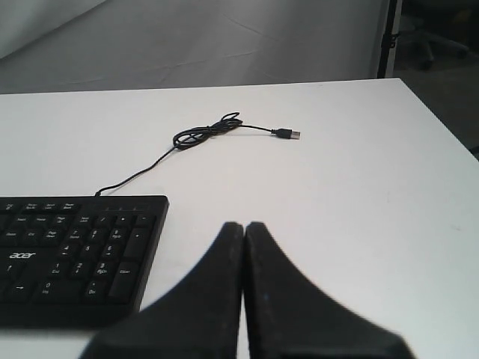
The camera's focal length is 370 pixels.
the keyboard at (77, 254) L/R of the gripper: Left.
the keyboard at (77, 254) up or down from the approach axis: Down.
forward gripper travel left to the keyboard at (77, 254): 18 centimetres.
